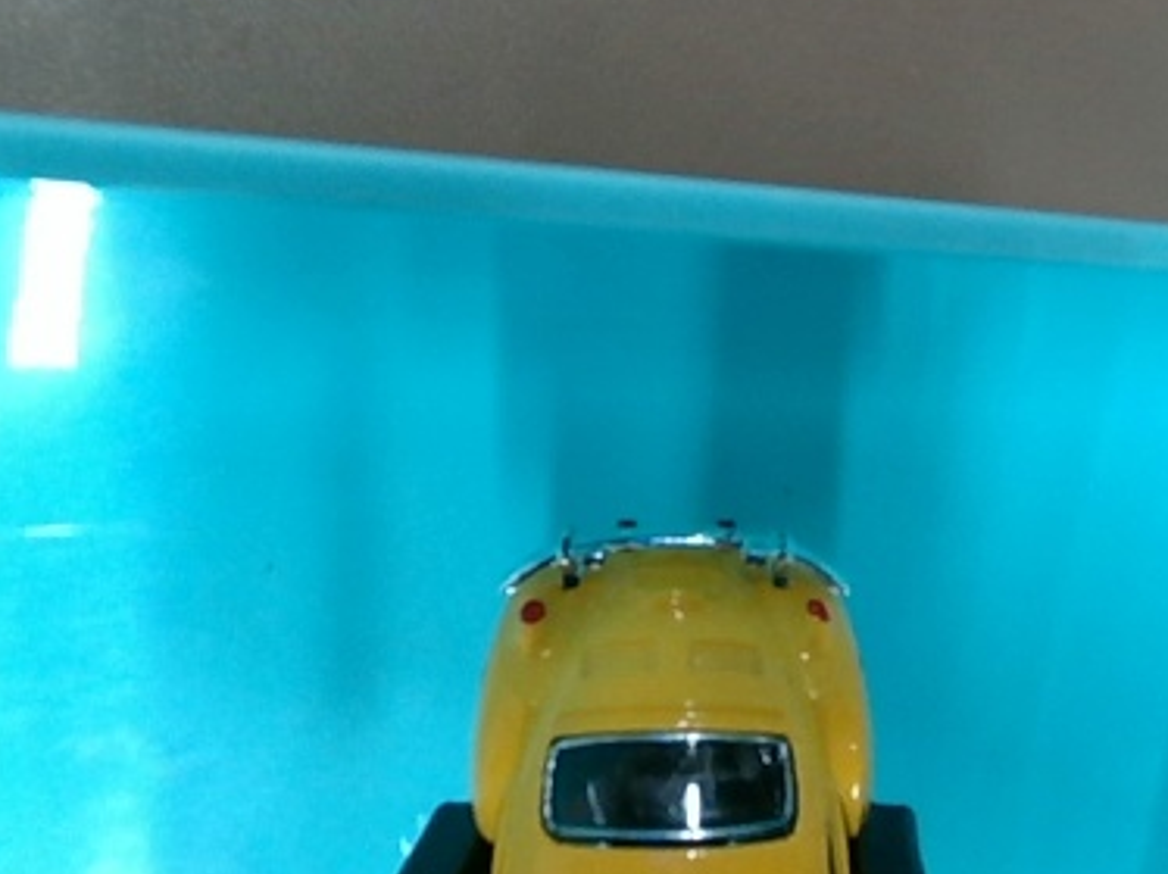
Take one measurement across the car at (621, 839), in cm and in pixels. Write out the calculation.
True size ~ 3.9 cm
Edges: (485, 839), (851, 839)
Apparent size = 851 - 485 = 366 px
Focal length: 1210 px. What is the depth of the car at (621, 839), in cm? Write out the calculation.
Depth = focal length * true size / apparent size = 1210 * 3.9 / 366 = 12.9 cm
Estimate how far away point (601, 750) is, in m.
0.123
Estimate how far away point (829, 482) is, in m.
0.207
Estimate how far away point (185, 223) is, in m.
0.168
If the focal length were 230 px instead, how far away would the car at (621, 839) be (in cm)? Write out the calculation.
Depth = focal length * true size / apparent size = 230 * 3.9 / 366 = 2.5 cm
